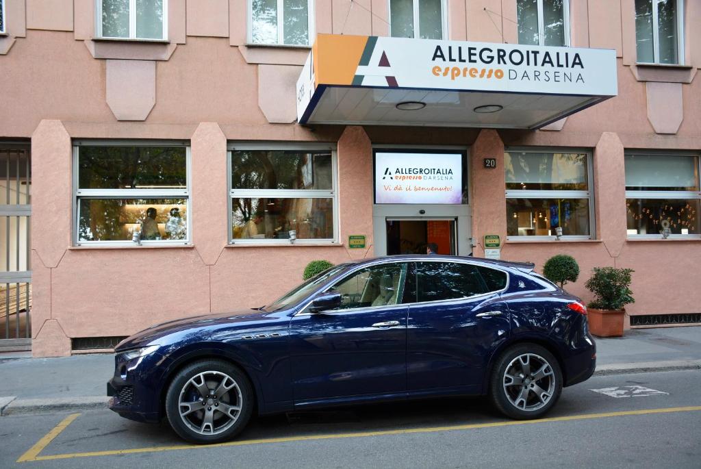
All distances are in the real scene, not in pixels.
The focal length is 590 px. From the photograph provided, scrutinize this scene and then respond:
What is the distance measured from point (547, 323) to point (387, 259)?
1679 millimetres

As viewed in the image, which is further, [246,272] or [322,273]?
[246,272]

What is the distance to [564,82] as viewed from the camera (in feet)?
29.3

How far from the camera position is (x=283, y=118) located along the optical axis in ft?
34.8

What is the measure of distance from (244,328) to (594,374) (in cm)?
515

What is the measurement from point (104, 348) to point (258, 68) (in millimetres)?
5578

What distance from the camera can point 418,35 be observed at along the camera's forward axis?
11461 millimetres

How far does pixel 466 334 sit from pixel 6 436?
4593 mm

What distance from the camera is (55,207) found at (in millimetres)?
9844

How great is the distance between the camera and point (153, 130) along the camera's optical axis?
33.4 ft

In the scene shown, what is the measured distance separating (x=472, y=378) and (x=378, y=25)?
25.0 feet

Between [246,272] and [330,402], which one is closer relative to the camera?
[330,402]

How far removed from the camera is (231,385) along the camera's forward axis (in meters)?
5.17

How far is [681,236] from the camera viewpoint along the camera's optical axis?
12.2 m

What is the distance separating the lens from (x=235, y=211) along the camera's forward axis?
418 inches

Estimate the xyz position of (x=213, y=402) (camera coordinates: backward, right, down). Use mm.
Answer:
(-5180, -1207, 1488)

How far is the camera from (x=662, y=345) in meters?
9.70

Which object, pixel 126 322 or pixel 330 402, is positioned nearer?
pixel 330 402

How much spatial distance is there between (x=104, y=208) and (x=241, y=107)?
298 centimetres

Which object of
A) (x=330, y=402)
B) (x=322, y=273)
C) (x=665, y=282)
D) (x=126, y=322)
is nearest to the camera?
(x=330, y=402)

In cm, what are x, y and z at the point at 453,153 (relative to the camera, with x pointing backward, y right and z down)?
(-1148, 202, -158)

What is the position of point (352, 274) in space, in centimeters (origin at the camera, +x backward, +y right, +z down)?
(-572, 2, 39)

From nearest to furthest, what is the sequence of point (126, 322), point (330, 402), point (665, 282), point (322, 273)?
point (330, 402) < point (322, 273) < point (126, 322) < point (665, 282)
